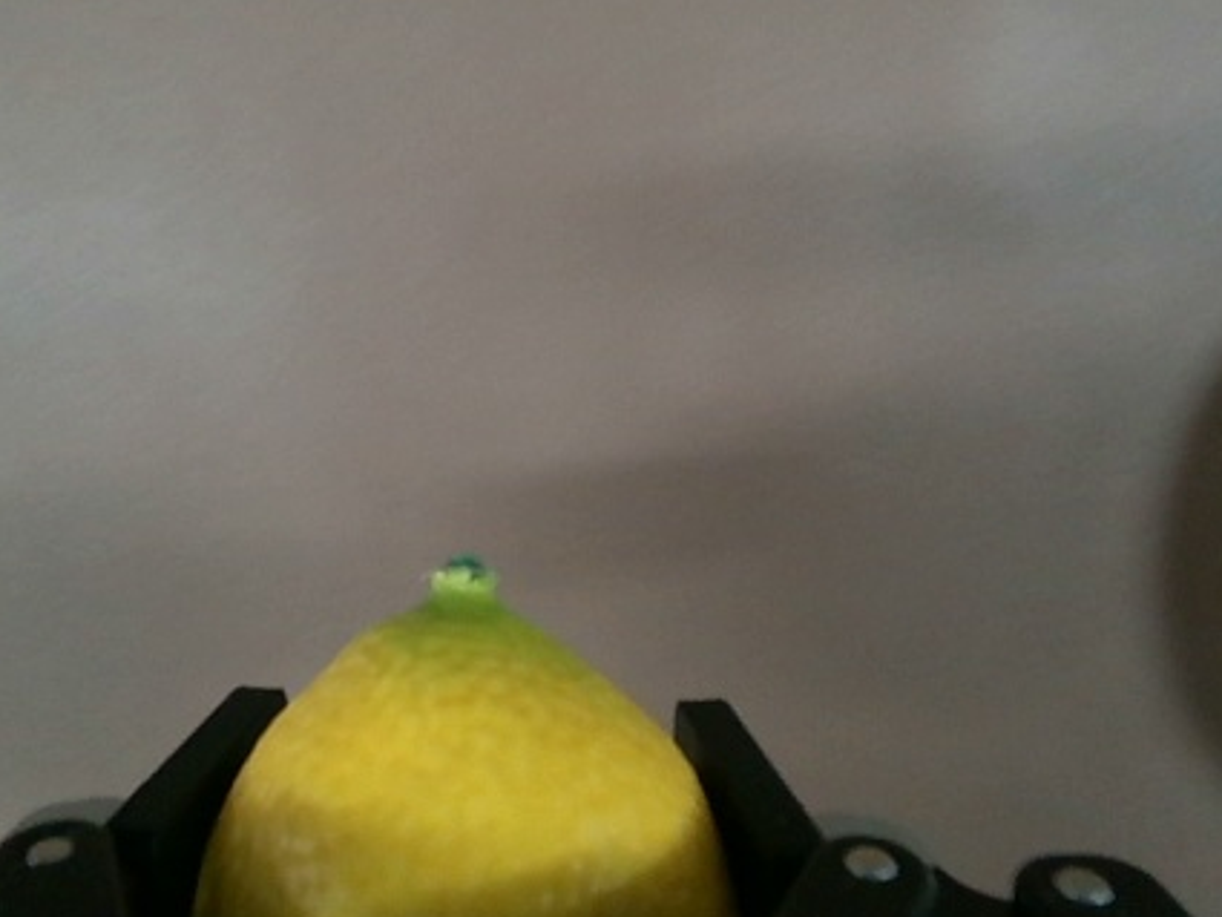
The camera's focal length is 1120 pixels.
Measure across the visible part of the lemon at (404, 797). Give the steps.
Real size ≈ 5.2 cm
Endpoints: (228, 797), (703, 797)
Size in the image = 703 − 228 = 475 px
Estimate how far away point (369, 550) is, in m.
0.296
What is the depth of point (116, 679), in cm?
29.7
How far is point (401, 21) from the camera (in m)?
0.283
